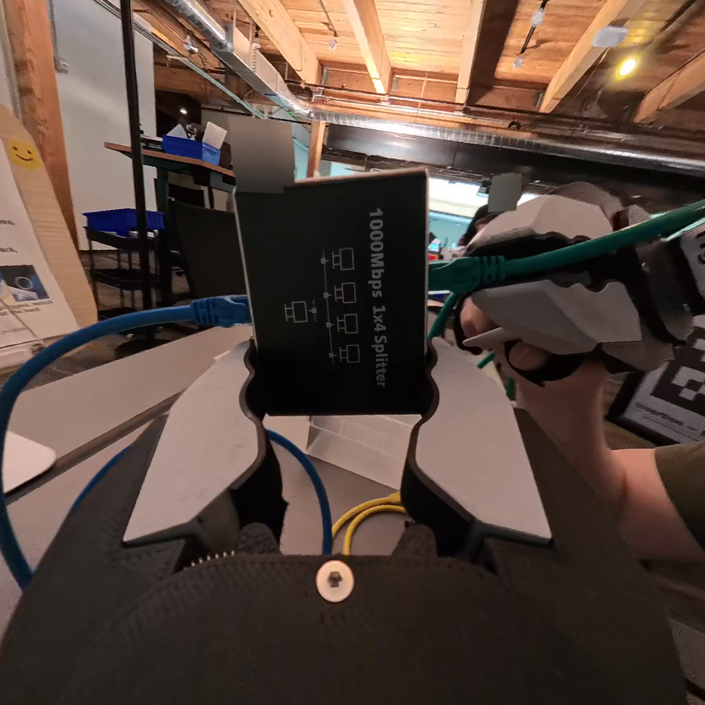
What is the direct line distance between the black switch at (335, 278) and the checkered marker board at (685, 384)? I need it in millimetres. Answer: 819
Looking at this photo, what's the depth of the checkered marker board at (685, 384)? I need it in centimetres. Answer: 61.2
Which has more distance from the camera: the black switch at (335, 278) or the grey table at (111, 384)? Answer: grey table
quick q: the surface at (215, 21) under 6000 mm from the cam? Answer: Yes
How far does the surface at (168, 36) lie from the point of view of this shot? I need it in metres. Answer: 4.309
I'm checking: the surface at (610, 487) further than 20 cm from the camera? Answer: Yes
